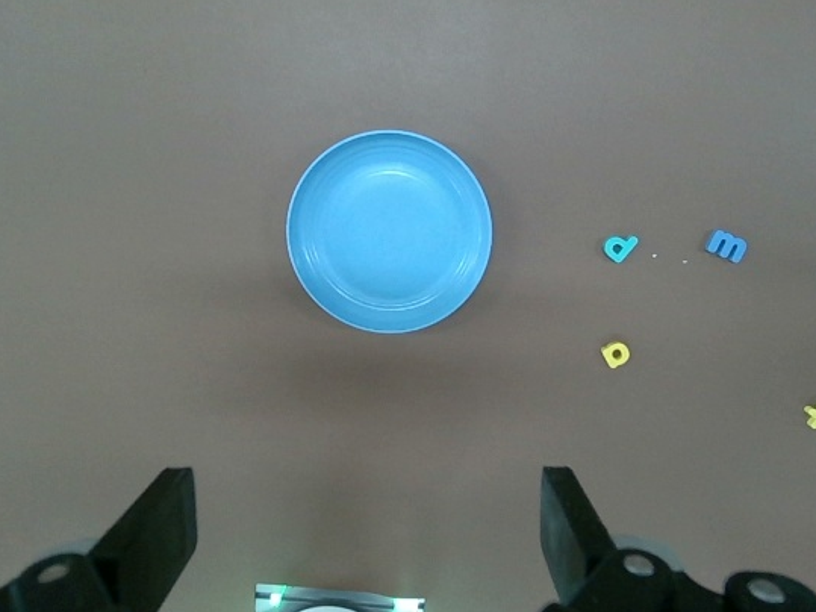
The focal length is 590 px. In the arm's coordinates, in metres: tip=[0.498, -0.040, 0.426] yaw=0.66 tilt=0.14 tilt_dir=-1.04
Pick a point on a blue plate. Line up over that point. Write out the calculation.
Blue plate: at (391, 229)
Going straight down, the gripper lands at: (404, 224)
Gap right in the picture ≈ -0.012 m
Gap up in the picture ≈ -0.004 m
Picture right, in the arm's axes = (cos(yaw), sin(yaw)) = (cos(0.66), sin(0.66)) = (0.790, 0.613)
Picture up, in the arm's axes = (-sin(yaw), cos(yaw)) = (-0.613, 0.790)
Move = gap right × picture right + gap up × picture up = -0.012 × (0.790, 0.613) + (-0.004) × (-0.613, 0.790) = (-0.007, -0.011) m
Target = tip + move = (0.498, -0.040) + (-0.007, -0.011) = (0.491, -0.051) m
Length of the move = √((-0.007)² + (-0.011)²) = 0.013 m
Lined up to begin with (within 0.02 m)? 0.013 < 0.02, so yes
